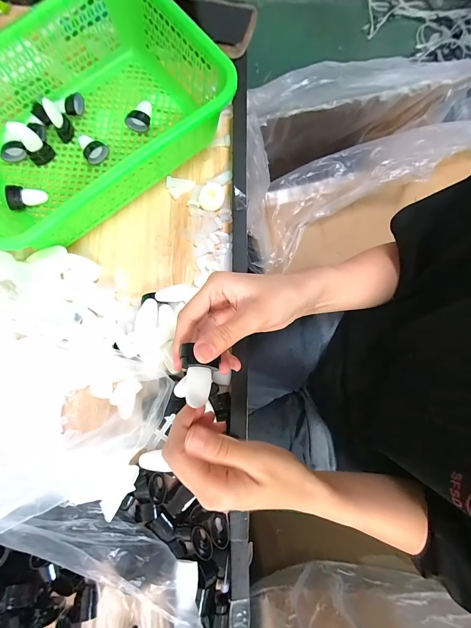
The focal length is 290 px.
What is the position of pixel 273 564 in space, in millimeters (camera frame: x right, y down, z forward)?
(77, 523, 537)

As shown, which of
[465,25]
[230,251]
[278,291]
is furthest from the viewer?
[465,25]

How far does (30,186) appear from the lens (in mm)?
443

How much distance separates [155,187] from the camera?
0.449 m

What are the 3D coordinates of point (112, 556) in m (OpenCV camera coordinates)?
(-0.122, 0.241, 0.252)

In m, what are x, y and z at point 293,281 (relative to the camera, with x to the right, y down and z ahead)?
(0.050, -0.025, 0.264)

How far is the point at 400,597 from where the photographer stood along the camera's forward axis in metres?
0.444

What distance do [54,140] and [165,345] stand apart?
37.7 centimetres

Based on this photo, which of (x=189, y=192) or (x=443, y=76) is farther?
(x=443, y=76)

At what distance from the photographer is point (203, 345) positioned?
215 millimetres

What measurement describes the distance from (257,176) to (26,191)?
35.4 centimetres

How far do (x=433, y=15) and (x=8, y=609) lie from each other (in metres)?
2.348

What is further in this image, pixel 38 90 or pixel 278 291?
pixel 38 90

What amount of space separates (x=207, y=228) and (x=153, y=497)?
353 mm

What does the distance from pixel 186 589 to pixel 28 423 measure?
251 millimetres

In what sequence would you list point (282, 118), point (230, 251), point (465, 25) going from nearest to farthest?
1. point (230, 251)
2. point (282, 118)
3. point (465, 25)

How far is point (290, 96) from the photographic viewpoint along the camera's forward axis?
0.559m

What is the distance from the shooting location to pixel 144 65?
1.638 feet

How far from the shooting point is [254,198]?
502 millimetres

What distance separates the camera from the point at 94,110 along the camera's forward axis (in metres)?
0.482

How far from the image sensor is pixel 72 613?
26.9 cm

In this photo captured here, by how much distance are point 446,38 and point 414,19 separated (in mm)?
191
